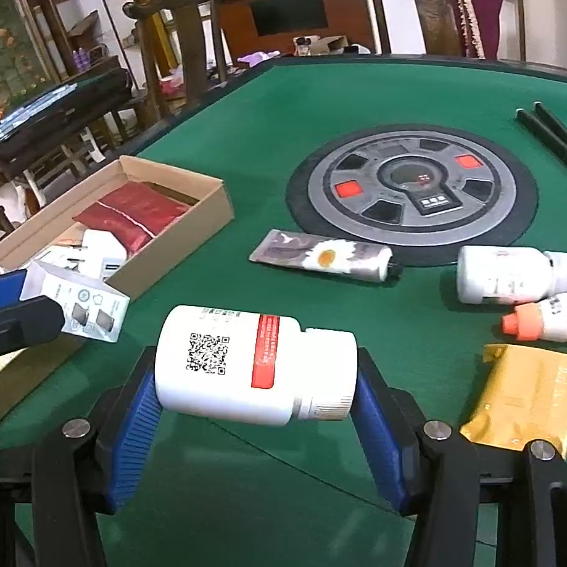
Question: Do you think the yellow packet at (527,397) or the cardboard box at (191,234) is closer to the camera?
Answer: yellow packet

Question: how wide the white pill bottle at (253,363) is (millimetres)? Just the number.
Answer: 31

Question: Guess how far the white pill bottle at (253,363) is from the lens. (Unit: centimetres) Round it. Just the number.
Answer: 10

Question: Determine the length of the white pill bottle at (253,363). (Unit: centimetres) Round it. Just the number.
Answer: 6

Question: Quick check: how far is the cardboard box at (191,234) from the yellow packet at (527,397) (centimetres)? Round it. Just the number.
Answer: 26

